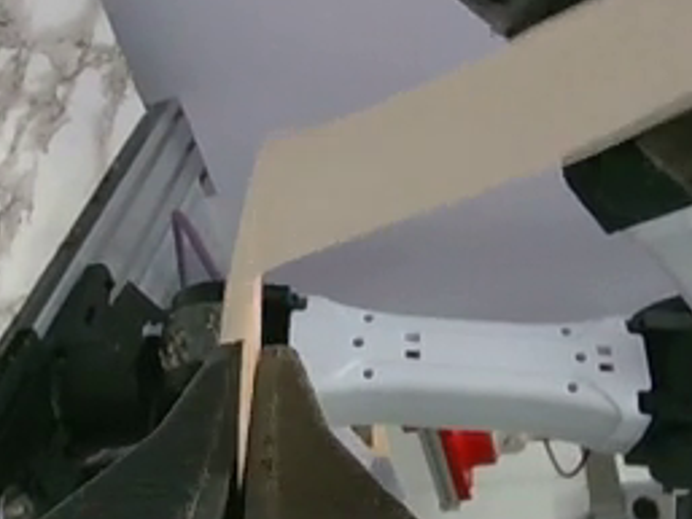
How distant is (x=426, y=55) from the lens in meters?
0.800

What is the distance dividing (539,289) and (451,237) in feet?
0.307

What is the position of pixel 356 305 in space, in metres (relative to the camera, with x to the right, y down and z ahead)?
(0.009, 0.040, 0.948)

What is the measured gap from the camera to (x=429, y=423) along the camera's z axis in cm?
57.4

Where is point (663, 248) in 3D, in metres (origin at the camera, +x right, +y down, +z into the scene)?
(0.131, -0.005, 0.442)

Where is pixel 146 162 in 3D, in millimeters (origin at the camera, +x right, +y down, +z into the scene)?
(-149, -73, 783)

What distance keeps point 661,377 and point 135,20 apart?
0.476 metres

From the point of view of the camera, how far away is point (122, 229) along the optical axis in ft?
2.392

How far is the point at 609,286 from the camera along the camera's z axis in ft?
2.974

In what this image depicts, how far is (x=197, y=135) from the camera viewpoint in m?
0.865

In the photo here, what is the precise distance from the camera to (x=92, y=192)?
0.707m

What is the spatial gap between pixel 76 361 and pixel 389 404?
0.597 ft

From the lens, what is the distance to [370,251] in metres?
0.906

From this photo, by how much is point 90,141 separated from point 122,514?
65.4 cm

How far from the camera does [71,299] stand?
64.3 centimetres

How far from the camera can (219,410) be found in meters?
0.113

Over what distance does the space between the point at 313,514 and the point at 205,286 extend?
1.691ft

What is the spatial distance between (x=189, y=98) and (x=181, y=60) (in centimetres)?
3.4
